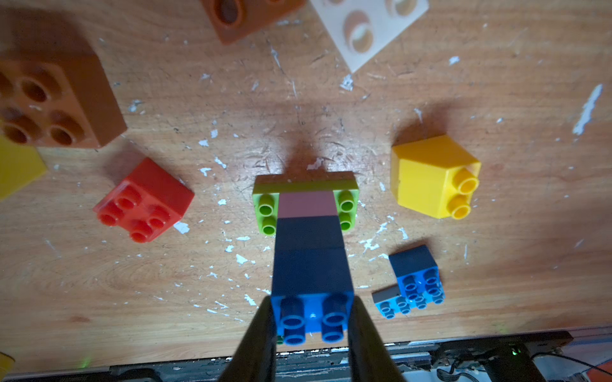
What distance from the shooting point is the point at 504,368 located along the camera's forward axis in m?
0.312

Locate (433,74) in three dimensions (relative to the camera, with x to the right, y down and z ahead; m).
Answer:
(0.060, -0.049, 0.102)

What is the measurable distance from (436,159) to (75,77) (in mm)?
155

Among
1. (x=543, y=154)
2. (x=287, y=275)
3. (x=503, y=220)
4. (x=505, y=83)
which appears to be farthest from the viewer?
(x=503, y=220)

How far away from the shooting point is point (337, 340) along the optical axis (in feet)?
0.270

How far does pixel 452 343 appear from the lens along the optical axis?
1.015 feet

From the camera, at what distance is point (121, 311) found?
20.4 centimetres

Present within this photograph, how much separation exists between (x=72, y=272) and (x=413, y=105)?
266 millimetres

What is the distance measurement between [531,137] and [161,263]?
0.263 meters

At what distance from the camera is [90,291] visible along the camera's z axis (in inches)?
7.16

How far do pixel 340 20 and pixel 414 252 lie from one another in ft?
0.536

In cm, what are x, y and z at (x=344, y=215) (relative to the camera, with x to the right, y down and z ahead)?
(2.2, 1.8, 13.3)

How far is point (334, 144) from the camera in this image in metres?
0.119

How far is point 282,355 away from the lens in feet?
0.208

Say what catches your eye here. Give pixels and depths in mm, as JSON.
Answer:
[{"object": "lime plate", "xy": [304, 185], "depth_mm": 128}]

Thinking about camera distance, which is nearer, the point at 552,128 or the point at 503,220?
the point at 552,128

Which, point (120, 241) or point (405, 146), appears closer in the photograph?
point (405, 146)

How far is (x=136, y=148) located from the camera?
0.372 feet
